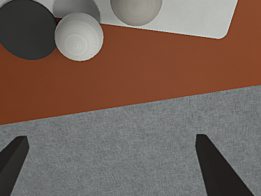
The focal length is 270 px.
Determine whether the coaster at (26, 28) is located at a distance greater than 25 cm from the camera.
Yes

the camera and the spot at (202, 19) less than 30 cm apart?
No

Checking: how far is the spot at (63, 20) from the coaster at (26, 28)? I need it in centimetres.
Around 8.3 cm.

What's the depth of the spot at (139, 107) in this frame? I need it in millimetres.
About 1250 mm from the camera.

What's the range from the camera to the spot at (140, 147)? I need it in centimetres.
Close to 138.0 cm.

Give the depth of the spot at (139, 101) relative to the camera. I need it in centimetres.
49.6 cm or so.

